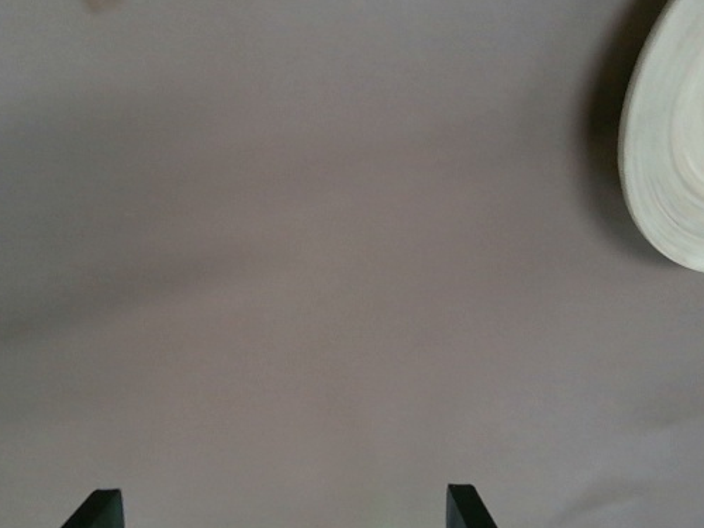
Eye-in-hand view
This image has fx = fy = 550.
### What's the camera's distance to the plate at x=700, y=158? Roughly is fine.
0.48 metres.

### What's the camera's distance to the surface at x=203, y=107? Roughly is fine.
0.40 metres.

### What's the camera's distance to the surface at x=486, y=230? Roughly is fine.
0.49 metres.

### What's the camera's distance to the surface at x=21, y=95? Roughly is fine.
0.37 metres.

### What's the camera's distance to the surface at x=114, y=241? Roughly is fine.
0.42 metres.

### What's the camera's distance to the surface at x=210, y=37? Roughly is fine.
0.38 metres.

